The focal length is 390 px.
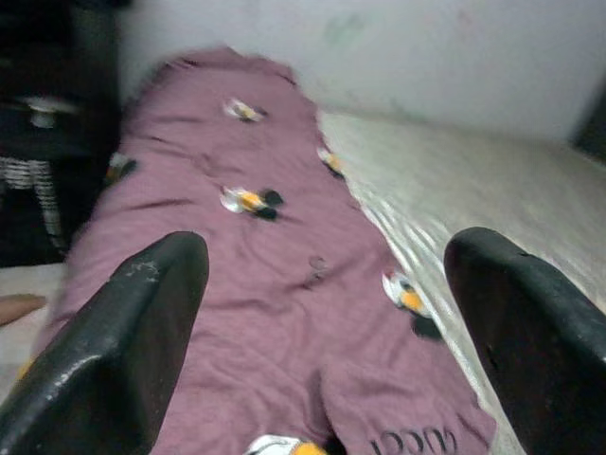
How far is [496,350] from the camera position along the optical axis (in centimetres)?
7.9

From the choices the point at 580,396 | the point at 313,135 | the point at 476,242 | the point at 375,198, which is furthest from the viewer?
the point at 313,135

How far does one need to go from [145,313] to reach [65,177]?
1.078 metres

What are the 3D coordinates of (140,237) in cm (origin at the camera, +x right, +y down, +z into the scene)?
(-25.3, 1.8, 59.4)

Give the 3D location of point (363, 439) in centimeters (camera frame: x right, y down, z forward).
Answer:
(5.2, 18.9, 33.8)

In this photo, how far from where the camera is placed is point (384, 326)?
52.7cm

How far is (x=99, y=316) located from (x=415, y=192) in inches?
37.72

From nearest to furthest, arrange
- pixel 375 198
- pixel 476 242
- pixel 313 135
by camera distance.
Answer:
1. pixel 476 242
2. pixel 375 198
3. pixel 313 135

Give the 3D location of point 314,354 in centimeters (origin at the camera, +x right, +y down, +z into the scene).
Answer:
(1.3, 15.7, 46.8)

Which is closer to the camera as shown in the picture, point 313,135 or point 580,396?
point 580,396

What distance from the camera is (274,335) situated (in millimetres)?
480

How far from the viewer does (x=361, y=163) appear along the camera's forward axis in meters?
1.057

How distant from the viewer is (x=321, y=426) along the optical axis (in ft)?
1.273

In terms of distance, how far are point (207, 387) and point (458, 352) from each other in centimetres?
35.5

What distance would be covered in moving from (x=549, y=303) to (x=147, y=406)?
71mm

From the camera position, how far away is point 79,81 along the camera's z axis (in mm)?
923

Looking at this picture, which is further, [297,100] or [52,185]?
[297,100]

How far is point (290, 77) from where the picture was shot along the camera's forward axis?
1.284m

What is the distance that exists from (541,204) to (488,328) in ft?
3.831

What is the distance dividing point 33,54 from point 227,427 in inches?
36.75

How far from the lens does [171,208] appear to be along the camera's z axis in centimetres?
67.3

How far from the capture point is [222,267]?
563mm
